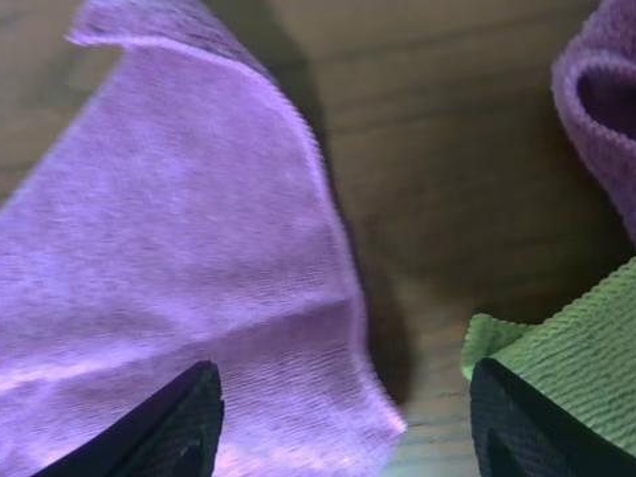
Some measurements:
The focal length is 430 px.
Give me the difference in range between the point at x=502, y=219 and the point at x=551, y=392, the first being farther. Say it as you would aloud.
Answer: three centimetres
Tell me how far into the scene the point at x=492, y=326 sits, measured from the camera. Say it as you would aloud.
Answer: thirteen centimetres
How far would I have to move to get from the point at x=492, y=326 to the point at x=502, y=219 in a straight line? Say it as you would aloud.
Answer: three centimetres
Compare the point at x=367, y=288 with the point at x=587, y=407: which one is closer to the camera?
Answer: the point at x=587, y=407
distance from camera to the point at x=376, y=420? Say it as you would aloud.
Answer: fourteen centimetres
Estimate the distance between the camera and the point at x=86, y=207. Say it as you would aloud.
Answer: nineteen centimetres
